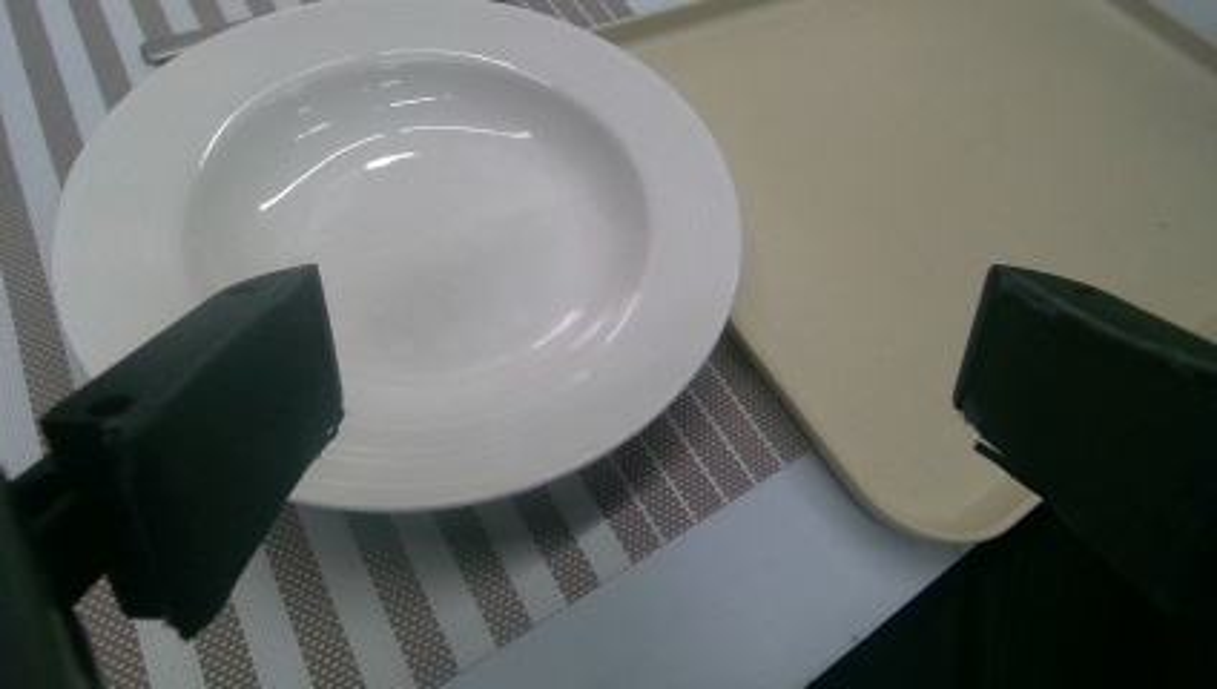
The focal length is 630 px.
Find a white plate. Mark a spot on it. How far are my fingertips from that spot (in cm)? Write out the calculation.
Where the fingertips would meet: at (636, 317), depth ≈ 10.8 cm
White plate: at (394, 239), depth ≈ 22.7 cm
Ahead = object depth − fingertip depth = 22.7 − 10.8 = 11.9 cm
Right of the fingertips ≈ -8.3 cm
Down from the fingertips ≈ -3.4 cm
Distance = √(ahead² + right² + down²) = √(11.9² + (-8.3)² + (-3.4)²) = 14.9 cm
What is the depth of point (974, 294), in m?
0.257
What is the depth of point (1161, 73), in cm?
35.9
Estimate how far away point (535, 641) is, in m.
0.175
